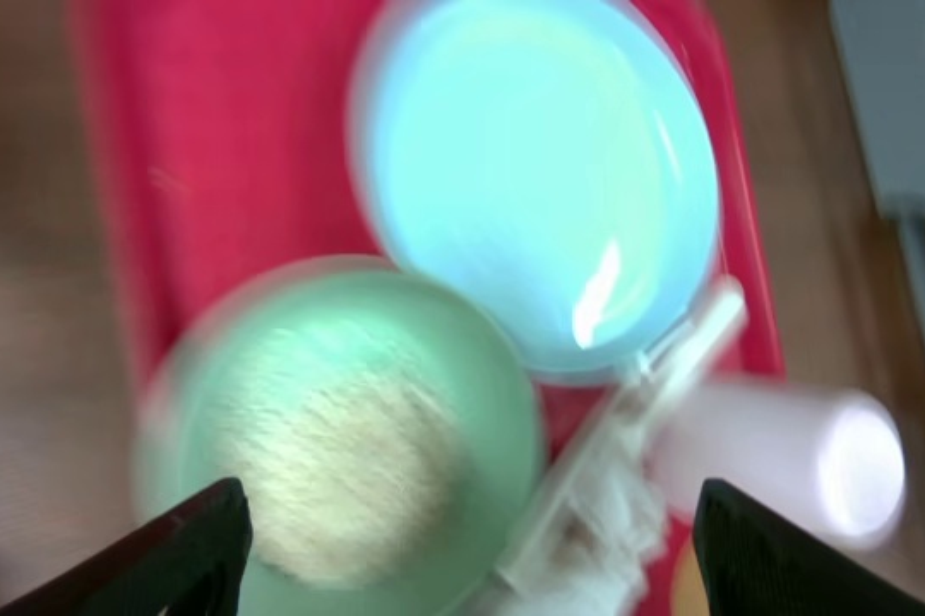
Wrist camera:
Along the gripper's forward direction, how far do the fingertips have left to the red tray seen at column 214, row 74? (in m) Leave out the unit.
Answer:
0.153
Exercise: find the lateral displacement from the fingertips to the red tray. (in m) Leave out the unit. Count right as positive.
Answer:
-0.098
